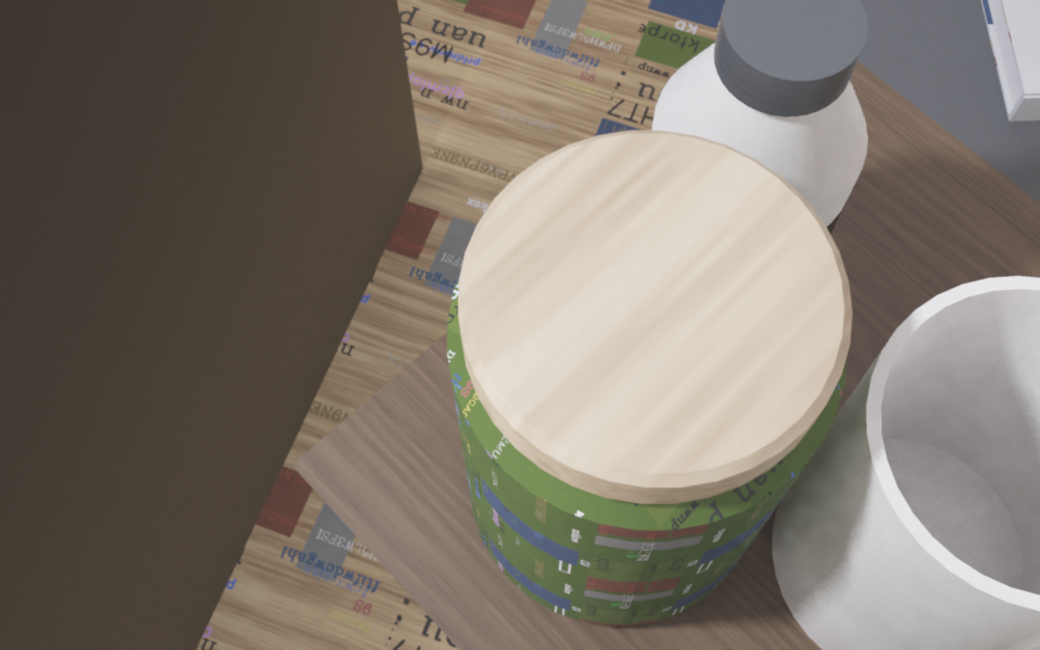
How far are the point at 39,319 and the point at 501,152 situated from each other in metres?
0.74

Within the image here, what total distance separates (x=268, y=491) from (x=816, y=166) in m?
0.99

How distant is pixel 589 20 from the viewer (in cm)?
142.3

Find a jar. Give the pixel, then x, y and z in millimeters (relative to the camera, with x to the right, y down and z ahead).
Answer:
(642, 368), at (23, 8, 226)

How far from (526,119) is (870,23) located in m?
0.97

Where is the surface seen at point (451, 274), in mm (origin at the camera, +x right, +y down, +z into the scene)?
(-73, -54, 1292)

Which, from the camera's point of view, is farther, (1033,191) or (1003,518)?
(1033,191)

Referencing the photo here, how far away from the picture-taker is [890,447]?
35.2 centimetres

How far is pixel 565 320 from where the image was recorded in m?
0.23

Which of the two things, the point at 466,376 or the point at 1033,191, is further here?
the point at 1033,191

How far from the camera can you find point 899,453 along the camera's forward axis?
35.1cm

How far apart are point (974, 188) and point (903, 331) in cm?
15.6

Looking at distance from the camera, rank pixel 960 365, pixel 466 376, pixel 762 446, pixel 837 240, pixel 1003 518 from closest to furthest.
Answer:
1. pixel 762 446
2. pixel 466 376
3. pixel 960 365
4. pixel 1003 518
5. pixel 837 240

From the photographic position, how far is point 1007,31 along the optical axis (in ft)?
1.33

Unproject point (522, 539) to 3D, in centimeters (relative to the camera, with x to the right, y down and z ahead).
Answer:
(0.1, 4.9, 27.8)

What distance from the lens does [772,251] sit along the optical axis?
23.6cm

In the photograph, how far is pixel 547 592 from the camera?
31.4cm

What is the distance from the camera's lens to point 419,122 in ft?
4.49
